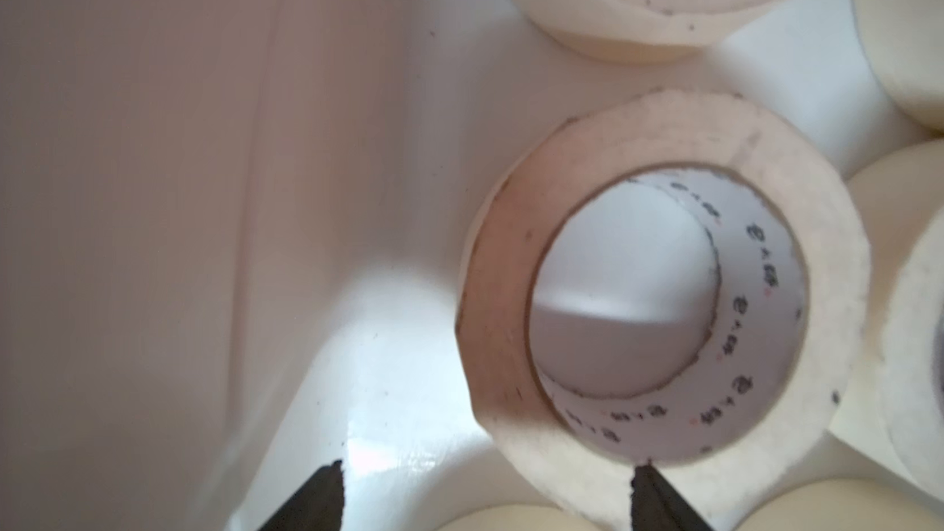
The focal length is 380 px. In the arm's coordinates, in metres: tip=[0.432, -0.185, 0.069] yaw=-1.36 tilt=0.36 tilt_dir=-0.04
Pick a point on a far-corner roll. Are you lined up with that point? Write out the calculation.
Far-corner roll: pixel (734, 418)
Where the gripper would land: (469, 396)
Gap right in the picture ≈ 0.078 m
Gap up in the picture ≈ 0.004 m
Picture right, in the arm's axes = (cos(yaw), sin(yaw)) = (cos(-1.36), sin(-1.36)) = (0.209, -0.978)
Picture up, in the arm's axes = (-sin(yaw), cos(yaw)) = (0.978, 0.209)
Move = gap right × picture right + gap up × picture up = 0.078 × (0.209, -0.978) + 0.004 × (0.978, 0.209) = (0.020, -0.075) m
New position = tip + move = (0.432, -0.185) + (0.020, -0.075) = (0.452, -0.260) m
Length of the move = √(0.020² + (-0.075)²) = 0.078 m
Lined up (within 0.02 m)? 0.078 ≥ 0.02, so no
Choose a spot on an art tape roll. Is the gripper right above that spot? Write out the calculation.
Art tape roll: pixel (927, 414)
Where the gripper would land: (469, 396)
Gap right in the picture ≈ 0.135 m
Gap up in the picture ≈ 0.006 m (as if seen from straight overhead; perspective puts the point's pixel below the landing spot)
Picture right, in the arm's axes = (cos(yaw), sin(yaw)) = (cos(-1.36), sin(-1.36)) = (0.209, -0.978)
Picture up, in the arm's axes = (-sin(yaw), cos(yaw)) = (0.978, 0.209)
Move = gap right × picture right + gap up × picture up = 0.135 × (0.209, -0.978) + 0.006 × (0.978, 0.209) = (0.034, -0.131) m
New position = tip + move = (0.432, -0.185) + (0.034, -0.131) = (0.466, -0.316) m
Length of the move = √(0.034² + (-0.131)²) = 0.135 m
Lined up (within 0.02 m)? 0.135 ≥ 0.02, so no
